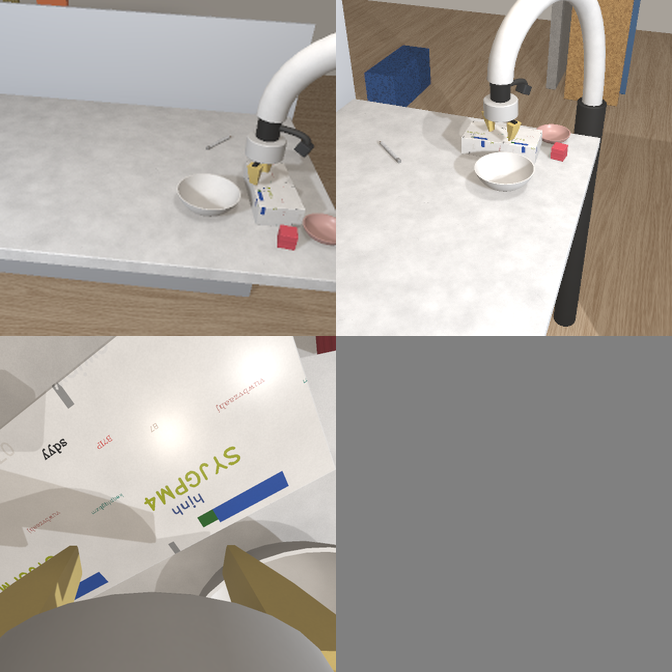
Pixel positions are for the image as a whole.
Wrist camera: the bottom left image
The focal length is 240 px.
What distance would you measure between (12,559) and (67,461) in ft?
0.21

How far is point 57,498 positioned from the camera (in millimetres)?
109

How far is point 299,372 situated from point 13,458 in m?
0.12

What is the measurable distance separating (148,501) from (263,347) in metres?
0.07

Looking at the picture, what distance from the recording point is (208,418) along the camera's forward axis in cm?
10.1

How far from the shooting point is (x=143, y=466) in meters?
0.11

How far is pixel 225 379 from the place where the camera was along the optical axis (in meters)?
0.10

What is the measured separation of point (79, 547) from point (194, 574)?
0.356 ft

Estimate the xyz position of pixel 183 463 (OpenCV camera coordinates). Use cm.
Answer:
(0.7, -1.8, 10.8)

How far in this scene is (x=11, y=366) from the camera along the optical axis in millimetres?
126

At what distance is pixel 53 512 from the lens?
11.2cm

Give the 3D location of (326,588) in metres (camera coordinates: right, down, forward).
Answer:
(0.125, 0.067, 0.202)

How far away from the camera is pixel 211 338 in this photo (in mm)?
89

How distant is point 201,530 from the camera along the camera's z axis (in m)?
0.12

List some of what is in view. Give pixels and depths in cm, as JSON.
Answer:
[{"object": "box", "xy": [130, 460], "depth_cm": 10.5}]
